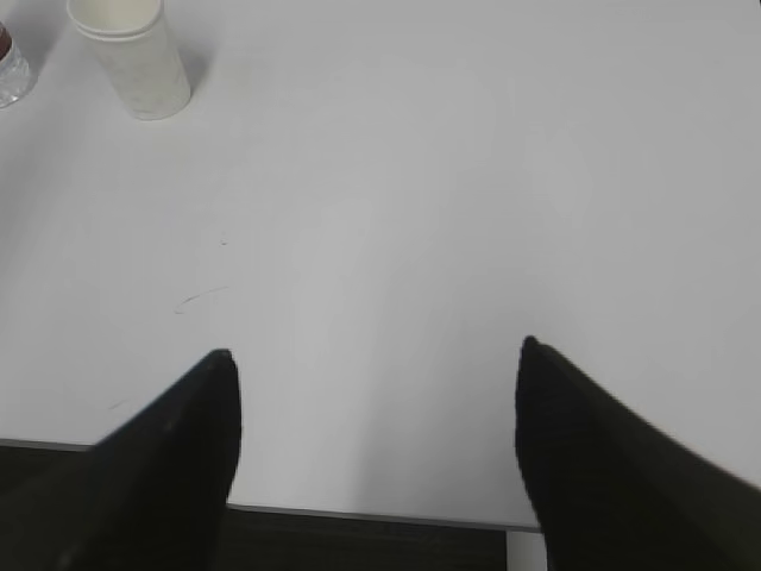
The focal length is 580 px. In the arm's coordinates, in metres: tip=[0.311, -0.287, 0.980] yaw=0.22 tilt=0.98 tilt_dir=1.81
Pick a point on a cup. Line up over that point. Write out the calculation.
Cup: at (133, 55)
Spot straight below the gripper: (385, 530)
Error right in the image ~ -0.170 m
Error up in the image ~ 0.301 m
Image right, in the arm's axes = (cos(yaw), sin(yaw)) = (cos(0.22), sin(0.22)) = (0.976, 0.218)
Image up, in the arm's axes = (-sin(yaw), cos(yaw)) = (-0.218, 0.976)
Move = error right * image right + error up * image up = -0.170 * (0.976, 0.218) + 0.301 * (-0.218, 0.976) = (-0.232, 0.257) m
New position = tip + move = (0.311, -0.287) + (-0.232, 0.257) = (0.079, -0.030) m
Distance to move = sqrt((-0.232)**2 + 0.257**2) = 0.346 m
Already lined up (within 0.02 m)? 0.346 >= 0.02, so no
